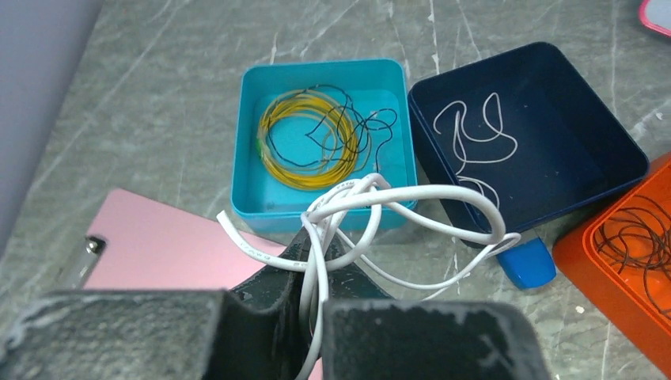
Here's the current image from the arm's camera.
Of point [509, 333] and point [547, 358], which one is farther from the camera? point [547, 358]
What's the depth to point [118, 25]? roughly 50.8 centimeters
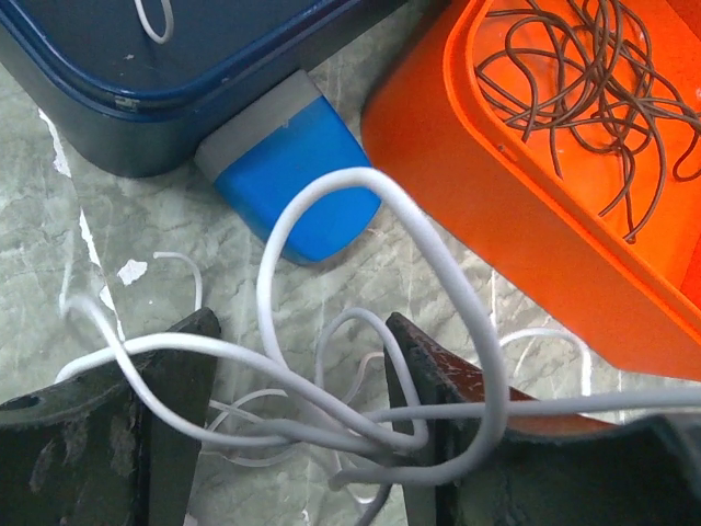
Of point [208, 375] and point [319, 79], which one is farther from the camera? point [319, 79]
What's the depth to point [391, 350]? roughly 12.7 centimeters
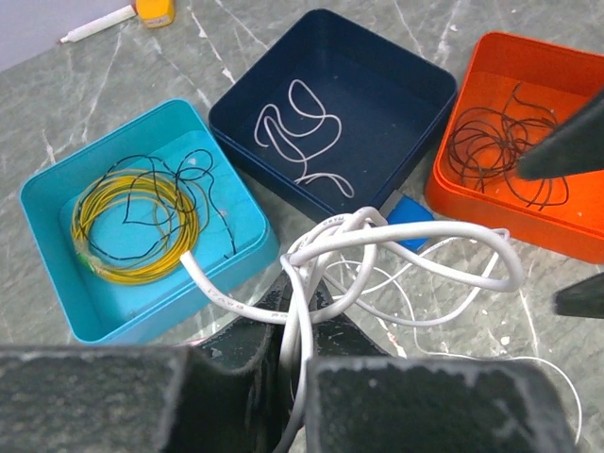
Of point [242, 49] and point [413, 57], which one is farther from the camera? point [242, 49]
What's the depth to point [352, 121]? roughly 44.2 centimeters
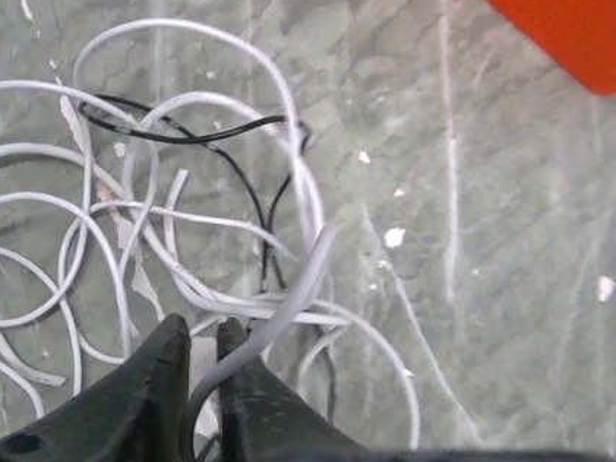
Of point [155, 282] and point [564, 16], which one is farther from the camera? point [564, 16]
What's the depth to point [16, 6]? roughly 16.0 centimeters
